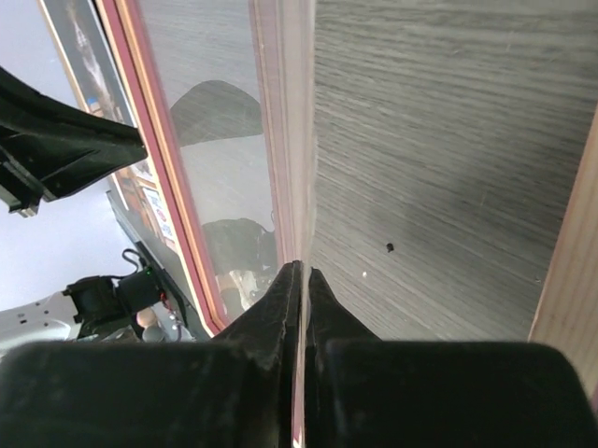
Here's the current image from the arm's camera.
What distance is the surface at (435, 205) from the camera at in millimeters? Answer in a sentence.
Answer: The surface at (435, 205) sits about 129 millimeters away.
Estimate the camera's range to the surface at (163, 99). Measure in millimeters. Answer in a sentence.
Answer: The camera is 310 millimeters from the surface at (163, 99).
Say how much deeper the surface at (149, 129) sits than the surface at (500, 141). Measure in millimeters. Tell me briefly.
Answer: by 235 millimeters
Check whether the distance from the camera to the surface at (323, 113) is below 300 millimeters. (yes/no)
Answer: yes
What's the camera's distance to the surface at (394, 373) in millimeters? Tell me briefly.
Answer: 32 millimeters, roughly.
